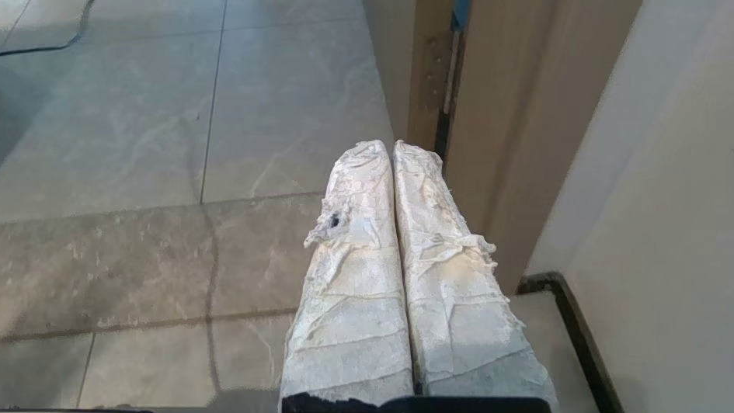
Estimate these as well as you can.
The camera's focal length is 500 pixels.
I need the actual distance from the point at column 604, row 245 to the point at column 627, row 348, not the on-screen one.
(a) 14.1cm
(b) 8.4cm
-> (a) 14.1cm
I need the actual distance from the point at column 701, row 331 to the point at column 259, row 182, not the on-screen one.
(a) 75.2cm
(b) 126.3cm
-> (a) 75.2cm
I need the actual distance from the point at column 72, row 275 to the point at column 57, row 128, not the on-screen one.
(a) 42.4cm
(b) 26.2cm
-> (a) 42.4cm
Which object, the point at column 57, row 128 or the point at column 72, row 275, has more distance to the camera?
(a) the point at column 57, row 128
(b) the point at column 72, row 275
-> (a) the point at column 57, row 128
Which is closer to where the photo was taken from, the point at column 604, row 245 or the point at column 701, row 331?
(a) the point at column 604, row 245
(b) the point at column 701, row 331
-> (b) the point at column 701, row 331
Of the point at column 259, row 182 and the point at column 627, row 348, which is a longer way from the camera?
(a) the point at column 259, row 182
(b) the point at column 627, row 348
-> (a) the point at column 259, row 182
